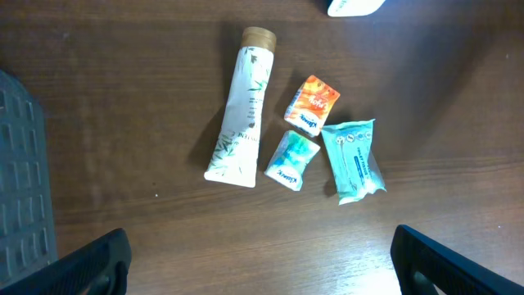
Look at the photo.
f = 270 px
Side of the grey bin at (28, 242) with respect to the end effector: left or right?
left
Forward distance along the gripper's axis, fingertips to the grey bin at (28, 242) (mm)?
123 millimetres
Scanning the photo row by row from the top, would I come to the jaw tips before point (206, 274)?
yes
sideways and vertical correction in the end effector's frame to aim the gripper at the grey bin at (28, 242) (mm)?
233 millimetres left, then 128 millimetres down
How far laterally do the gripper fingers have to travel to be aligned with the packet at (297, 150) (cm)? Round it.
5 centimetres right
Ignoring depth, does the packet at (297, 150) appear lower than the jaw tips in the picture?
no
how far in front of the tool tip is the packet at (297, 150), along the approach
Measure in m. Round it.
0.26 metres
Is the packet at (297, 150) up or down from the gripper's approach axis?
down
